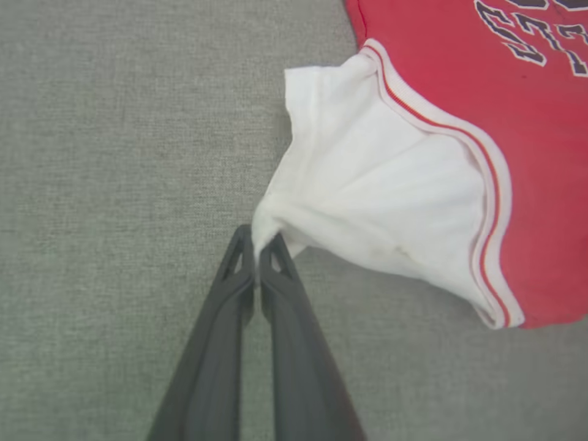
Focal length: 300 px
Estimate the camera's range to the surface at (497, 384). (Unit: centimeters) around 14.3 centimeters
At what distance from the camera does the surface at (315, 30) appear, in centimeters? around 18.2 centimeters
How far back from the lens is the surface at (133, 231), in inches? around 5.1 inches
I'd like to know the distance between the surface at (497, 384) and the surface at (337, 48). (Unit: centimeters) around 19.4 centimeters
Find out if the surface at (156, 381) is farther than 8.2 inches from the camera nope
